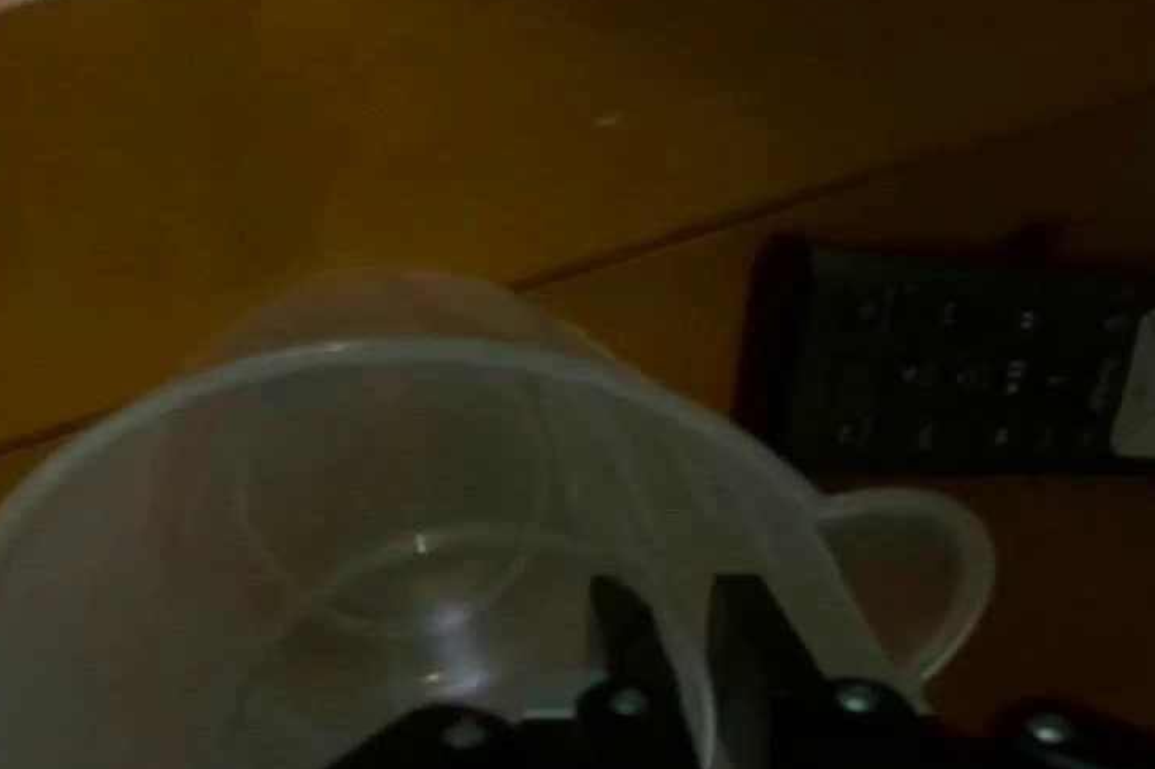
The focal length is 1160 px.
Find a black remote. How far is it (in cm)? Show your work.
Position in the image: (931, 364)
Edge pixels: (1103, 472), (1117, 273)
Apparent size = √((1117 − 1103)² + (472 − 273)²) = 199 px
Actual size ≈ 4.3 cm
Distance from the camera = focal length × actual size / apparent size = 1160 × 4.3 / 199 = 25.1 cm
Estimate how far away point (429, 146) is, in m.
0.240
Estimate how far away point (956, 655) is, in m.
0.300
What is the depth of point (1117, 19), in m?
0.249
